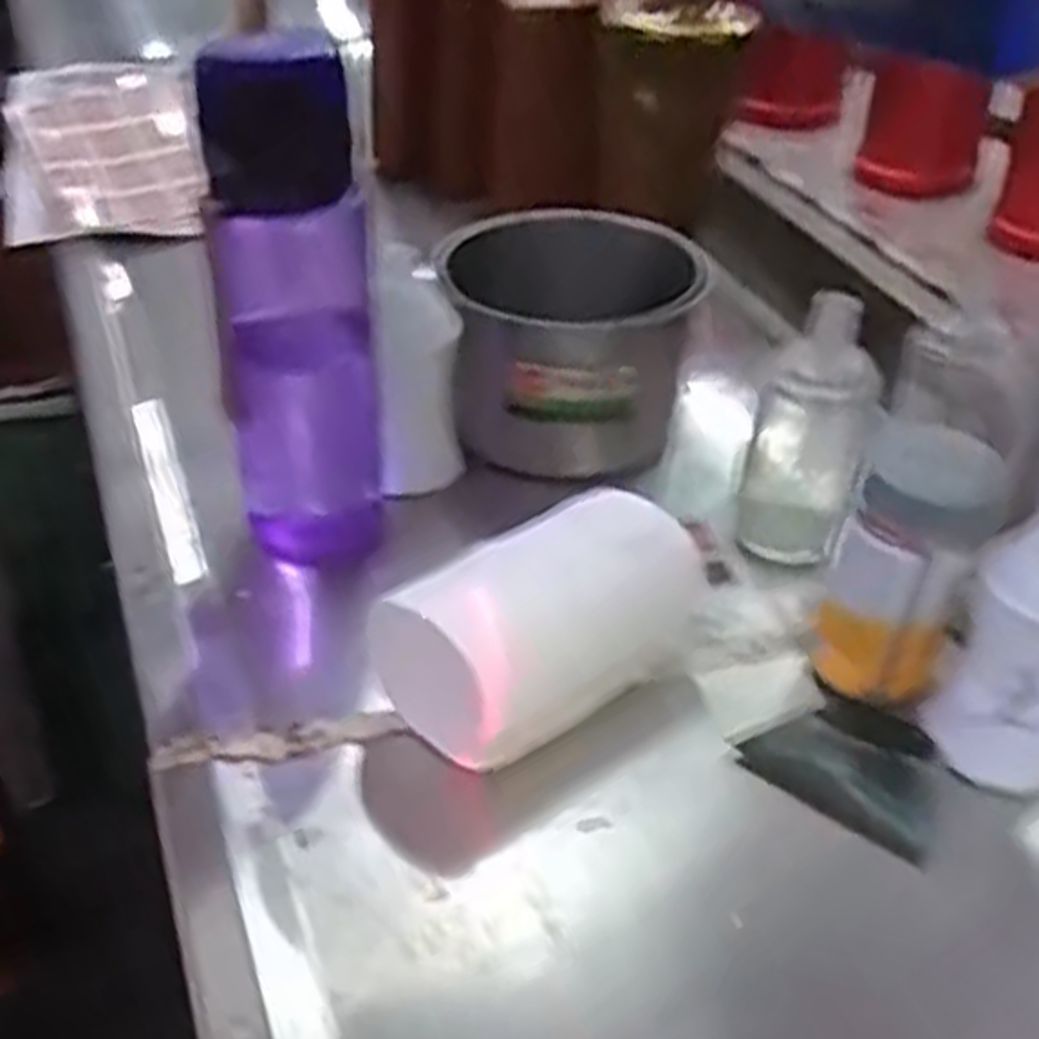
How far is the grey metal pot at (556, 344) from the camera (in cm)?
67.4
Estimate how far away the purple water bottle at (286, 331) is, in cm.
55.4
